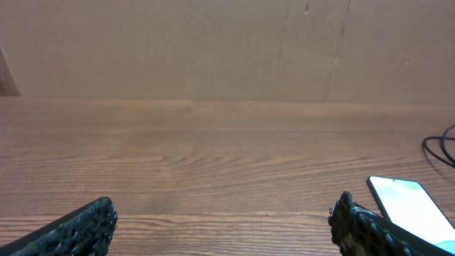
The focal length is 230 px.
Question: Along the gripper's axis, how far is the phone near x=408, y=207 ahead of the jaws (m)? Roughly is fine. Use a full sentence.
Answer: The along-axis distance from the fingertips to the phone near x=408, y=207 works out to 0.16 metres.

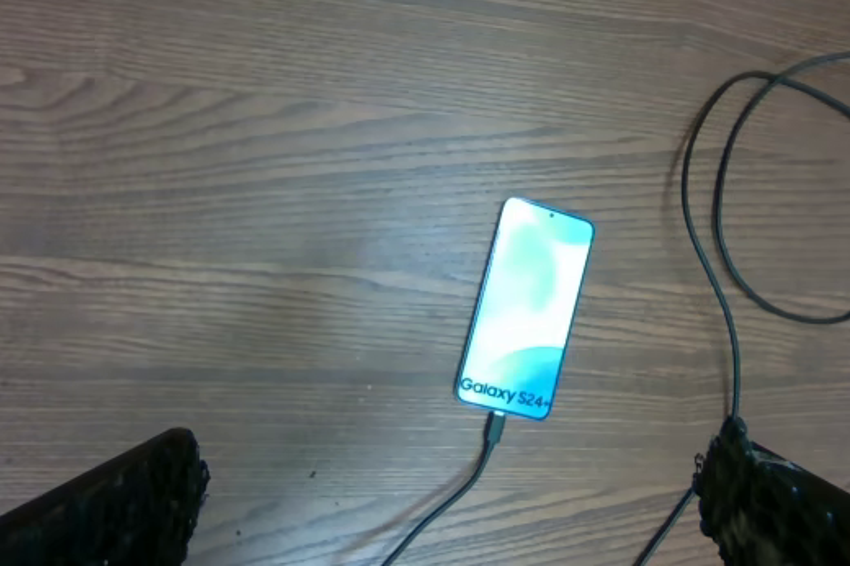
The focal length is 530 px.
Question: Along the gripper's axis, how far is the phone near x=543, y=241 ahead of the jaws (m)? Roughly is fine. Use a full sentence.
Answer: The along-axis distance from the fingertips to the phone near x=543, y=241 works out to 0.30 metres.

